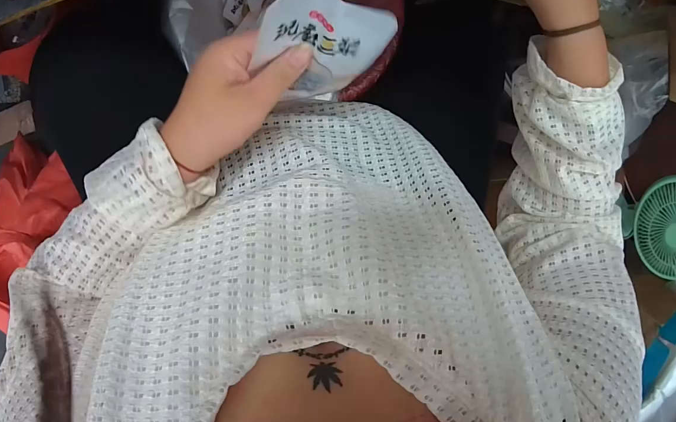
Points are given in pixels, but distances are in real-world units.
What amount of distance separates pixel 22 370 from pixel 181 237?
0.166m

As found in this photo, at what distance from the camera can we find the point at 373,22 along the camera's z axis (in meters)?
0.212

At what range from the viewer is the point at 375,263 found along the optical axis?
22.2 centimetres

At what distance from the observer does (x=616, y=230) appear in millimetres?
282

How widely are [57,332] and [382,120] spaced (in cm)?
37.2

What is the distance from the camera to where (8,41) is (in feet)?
1.339

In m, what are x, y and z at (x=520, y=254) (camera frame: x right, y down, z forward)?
(0.179, 0.043, 0.323)

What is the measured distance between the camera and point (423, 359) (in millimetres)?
193

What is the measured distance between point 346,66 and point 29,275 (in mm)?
338

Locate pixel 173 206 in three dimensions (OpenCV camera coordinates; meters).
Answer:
(-0.125, -0.003, 0.261)

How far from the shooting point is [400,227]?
277mm

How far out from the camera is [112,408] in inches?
5.86

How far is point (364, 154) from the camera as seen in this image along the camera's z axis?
35.2 centimetres

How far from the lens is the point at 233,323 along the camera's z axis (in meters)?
0.201

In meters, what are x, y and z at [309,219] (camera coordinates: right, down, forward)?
(-0.020, 0.006, 0.256)

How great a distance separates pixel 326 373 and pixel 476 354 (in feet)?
0.303
